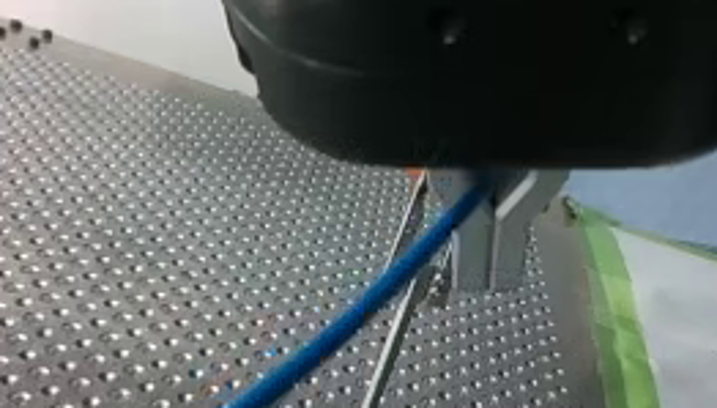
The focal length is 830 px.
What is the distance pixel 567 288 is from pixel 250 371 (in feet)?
0.995

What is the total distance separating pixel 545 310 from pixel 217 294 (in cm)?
25.0

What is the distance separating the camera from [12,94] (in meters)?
0.690

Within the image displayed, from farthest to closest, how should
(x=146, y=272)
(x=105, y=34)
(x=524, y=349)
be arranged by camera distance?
(x=105, y=34) > (x=524, y=349) > (x=146, y=272)

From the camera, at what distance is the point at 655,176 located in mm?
936

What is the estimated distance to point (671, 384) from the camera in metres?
0.579

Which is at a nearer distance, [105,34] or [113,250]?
[113,250]

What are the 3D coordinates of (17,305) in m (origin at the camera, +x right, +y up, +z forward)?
(-0.183, -0.055, 0.467)

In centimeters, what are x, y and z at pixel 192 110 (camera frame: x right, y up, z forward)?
(-14.7, 8.3, 76.4)

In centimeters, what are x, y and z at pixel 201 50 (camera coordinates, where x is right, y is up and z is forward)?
(-23.6, 23.1, 128.8)

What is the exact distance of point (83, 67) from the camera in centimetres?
78.2

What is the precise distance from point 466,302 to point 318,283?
11.1 centimetres

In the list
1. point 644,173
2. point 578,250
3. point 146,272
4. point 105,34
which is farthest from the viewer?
point 105,34

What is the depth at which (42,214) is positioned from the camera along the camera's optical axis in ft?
1.803

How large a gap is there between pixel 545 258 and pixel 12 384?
43.7 cm

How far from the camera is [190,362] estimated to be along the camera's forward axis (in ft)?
1.505

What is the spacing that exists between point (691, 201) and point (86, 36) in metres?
0.907

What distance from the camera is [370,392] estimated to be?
1.329ft

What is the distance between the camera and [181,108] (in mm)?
764

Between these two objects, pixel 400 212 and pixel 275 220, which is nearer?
pixel 275 220

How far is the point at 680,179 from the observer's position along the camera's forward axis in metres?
0.938

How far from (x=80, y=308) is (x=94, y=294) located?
0.013 metres

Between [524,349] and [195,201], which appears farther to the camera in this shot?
[195,201]
